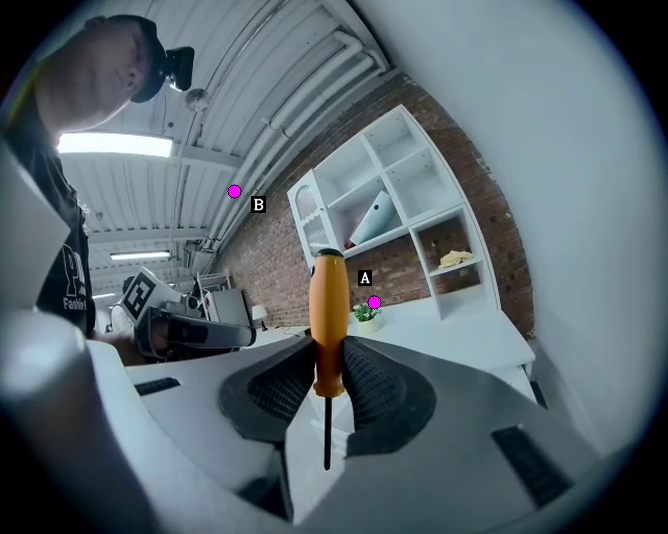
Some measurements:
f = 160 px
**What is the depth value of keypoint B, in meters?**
1.70 m

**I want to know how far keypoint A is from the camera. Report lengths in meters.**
1.19 m

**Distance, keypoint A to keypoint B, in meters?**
2.02 m

